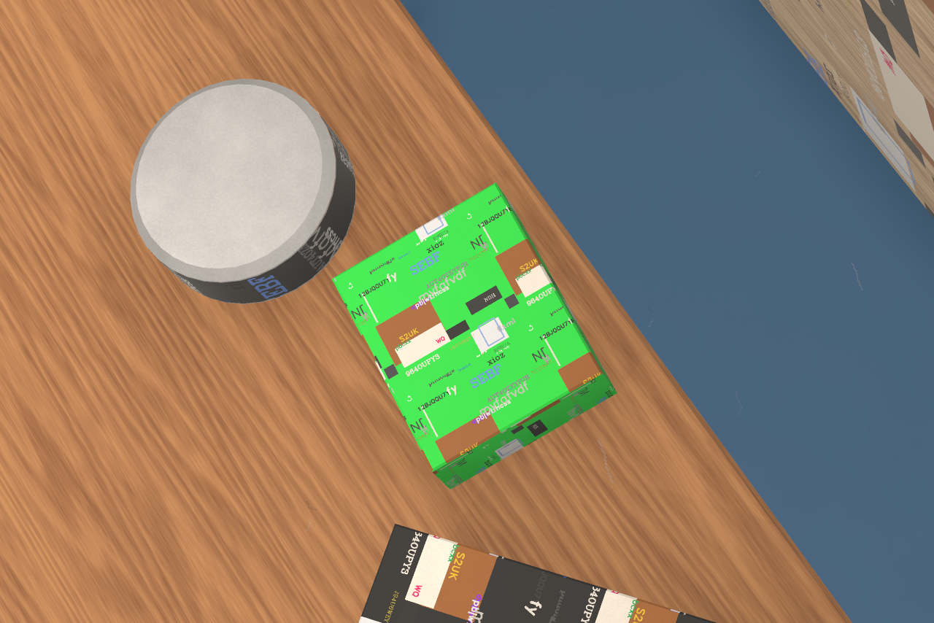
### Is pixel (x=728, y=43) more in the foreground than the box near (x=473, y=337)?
no

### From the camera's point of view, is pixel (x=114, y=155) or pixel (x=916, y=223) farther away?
pixel (x=916, y=223)

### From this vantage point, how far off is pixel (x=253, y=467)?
about 1081 millimeters

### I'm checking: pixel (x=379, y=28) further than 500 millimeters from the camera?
yes

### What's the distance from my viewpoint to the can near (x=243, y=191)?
about 1081 millimeters

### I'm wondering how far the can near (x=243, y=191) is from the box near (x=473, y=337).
about 111 millimeters

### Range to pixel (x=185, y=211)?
about 1085 millimeters

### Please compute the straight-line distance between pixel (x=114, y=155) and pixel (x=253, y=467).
about 151 millimeters

